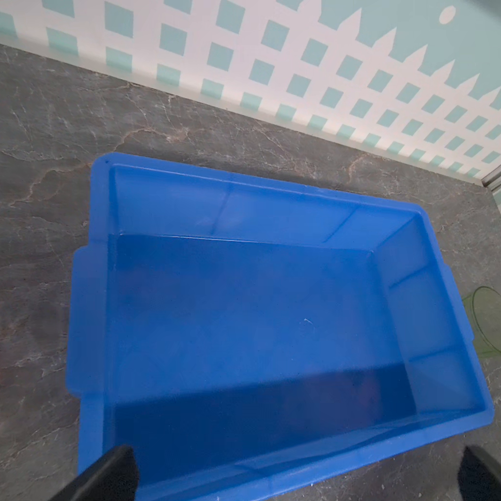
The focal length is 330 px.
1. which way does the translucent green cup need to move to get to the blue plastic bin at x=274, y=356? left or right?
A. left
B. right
A
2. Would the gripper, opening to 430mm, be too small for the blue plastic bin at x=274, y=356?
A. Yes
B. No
B
